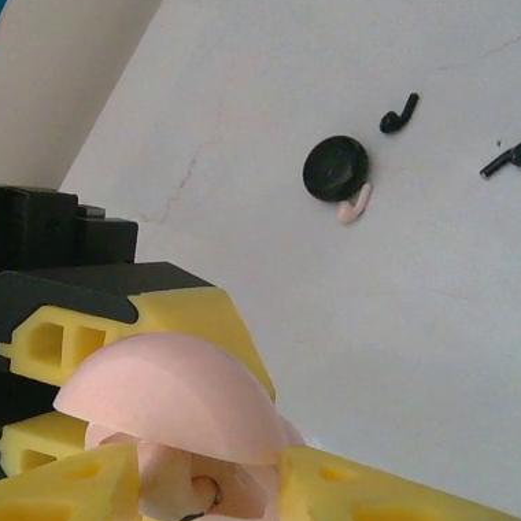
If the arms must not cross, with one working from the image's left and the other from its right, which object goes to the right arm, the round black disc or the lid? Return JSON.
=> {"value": "the round black disc"}
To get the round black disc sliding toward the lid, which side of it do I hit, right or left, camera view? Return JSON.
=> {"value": "right"}
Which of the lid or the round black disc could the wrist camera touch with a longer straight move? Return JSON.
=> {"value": "the round black disc"}
